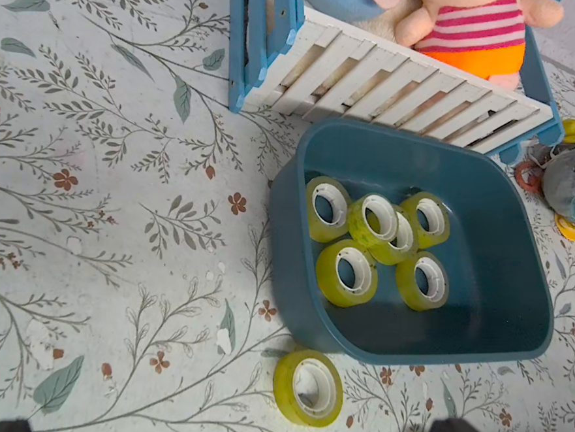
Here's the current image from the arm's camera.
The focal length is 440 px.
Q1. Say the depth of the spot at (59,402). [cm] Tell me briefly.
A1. The spot at (59,402) lies at roughly 24.1cm from the camera.

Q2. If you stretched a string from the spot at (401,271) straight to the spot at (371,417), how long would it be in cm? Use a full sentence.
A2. The 3D distance between the spot at (401,271) and the spot at (371,417) comes to 11.7cm.

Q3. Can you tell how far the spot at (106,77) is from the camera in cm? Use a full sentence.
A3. The spot at (106,77) has a depth from the camera of 31.3cm.

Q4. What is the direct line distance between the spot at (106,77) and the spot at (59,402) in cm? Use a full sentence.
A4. The 3D distance between the spot at (106,77) and the spot at (59,402) comes to 20.9cm.

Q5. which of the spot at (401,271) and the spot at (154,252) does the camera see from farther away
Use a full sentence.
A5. Of the spot at (401,271) and the spot at (154,252), the camera is farther from the spot at (401,271).

